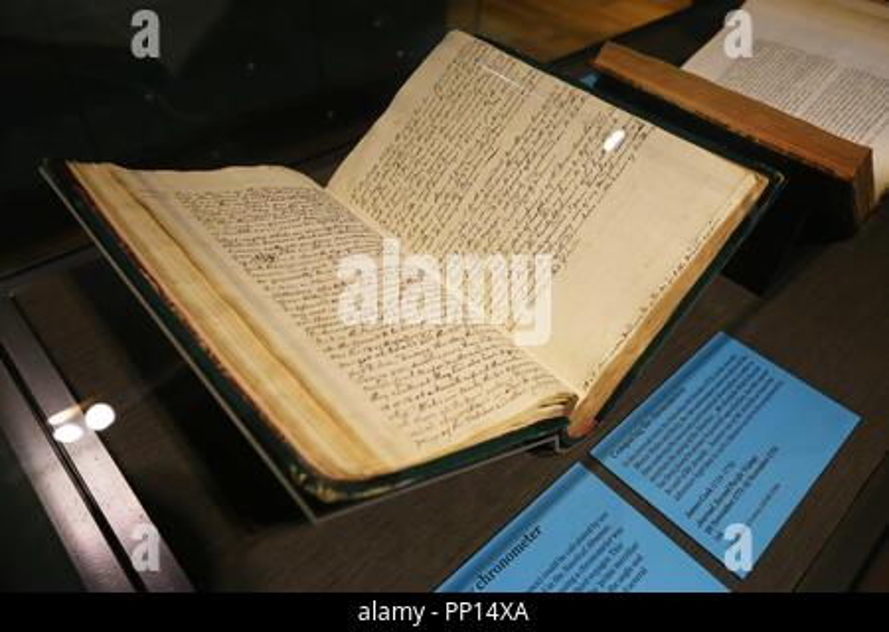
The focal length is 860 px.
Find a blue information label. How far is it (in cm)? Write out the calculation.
Pixel: (581, 548)
Endpoints: (473, 555), (724, 587)
Size in the image = sqrt((724 - 473)^2 + (587 - 555)^2) = 253 px
True size: about 14.9 cm
Distance from the camera = focal length * true size / size in the image = 860 * 14.9 / 253 = 50.6 cm
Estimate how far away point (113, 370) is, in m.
0.567
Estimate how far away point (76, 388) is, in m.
0.554
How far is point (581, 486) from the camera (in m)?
0.536
